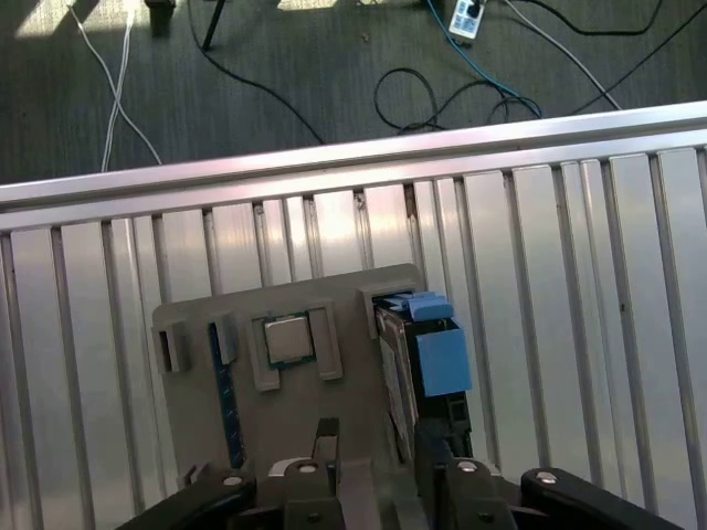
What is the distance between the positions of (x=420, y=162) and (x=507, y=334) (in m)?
0.153

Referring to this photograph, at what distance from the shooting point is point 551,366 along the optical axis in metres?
0.347

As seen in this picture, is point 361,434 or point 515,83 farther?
point 515,83

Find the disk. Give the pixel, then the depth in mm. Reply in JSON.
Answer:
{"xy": [430, 356], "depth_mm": 184}

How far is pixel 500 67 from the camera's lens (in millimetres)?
1206

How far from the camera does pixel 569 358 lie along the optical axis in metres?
0.347

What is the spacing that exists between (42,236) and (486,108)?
3.744 feet

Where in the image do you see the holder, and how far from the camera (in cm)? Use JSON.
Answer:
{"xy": [299, 299], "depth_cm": 33.4}

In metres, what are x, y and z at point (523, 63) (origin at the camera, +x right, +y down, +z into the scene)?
(0.479, -0.574, 1.208)

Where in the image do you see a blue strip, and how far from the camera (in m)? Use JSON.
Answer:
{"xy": [222, 387], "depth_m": 0.312}

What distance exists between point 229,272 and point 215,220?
4.2cm

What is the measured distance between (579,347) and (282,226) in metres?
0.256

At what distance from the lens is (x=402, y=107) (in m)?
1.199

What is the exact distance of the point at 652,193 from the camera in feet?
1.154

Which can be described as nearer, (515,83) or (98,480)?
(98,480)

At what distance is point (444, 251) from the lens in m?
0.348

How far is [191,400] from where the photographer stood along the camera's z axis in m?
0.332

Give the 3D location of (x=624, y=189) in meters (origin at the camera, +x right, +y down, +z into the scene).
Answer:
(0.222, -0.065, 0.351)

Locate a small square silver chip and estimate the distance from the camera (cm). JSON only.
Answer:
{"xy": [288, 339], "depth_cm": 32.5}

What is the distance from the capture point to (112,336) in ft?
1.117
